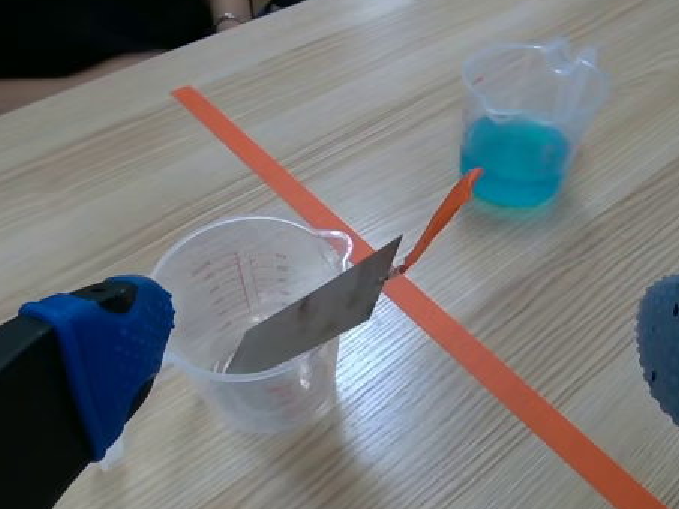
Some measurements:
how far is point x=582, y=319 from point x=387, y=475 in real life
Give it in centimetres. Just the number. 15.8
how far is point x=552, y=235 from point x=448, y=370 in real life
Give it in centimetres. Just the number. 13.5
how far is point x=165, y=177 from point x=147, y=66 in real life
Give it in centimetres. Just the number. 16.1
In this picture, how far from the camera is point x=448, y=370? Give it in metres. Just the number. 0.338
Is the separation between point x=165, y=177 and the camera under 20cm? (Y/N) N.
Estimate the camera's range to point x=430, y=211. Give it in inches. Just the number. 16.7
